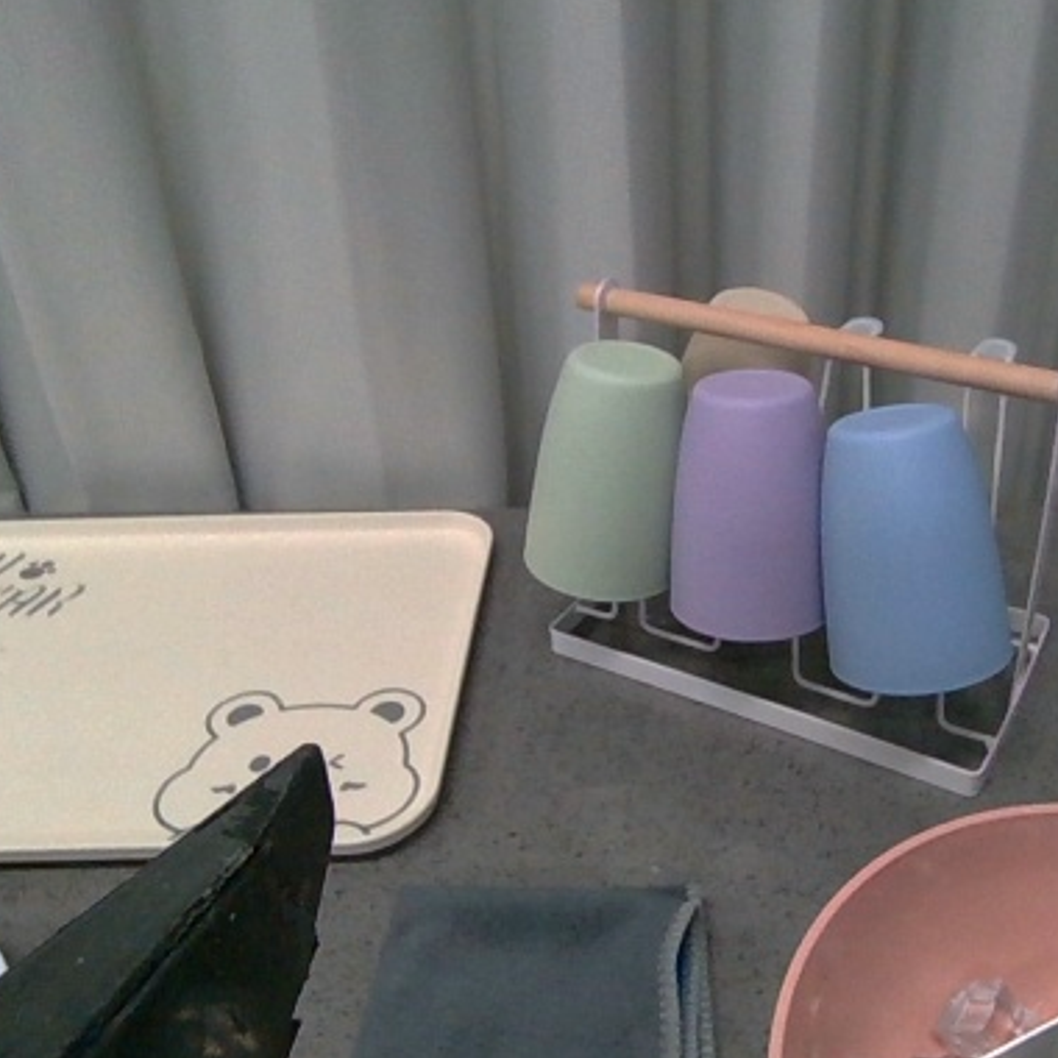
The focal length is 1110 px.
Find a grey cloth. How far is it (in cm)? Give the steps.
Pixel: (538, 1034)
Edges: (360, 1034), (711, 1034)
Size in pixels = 711 - 360 = 351 px
Actual size ≈ 12.1 cm
Depth = focal length · actual size / size in pixels = 1110 · 12.1 / 351 = 38.3 cm
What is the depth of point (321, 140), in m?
0.585
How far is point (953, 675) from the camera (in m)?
0.449
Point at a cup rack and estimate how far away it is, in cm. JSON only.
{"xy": [945, 736], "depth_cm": 50.8}
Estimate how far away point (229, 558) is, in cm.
67.1
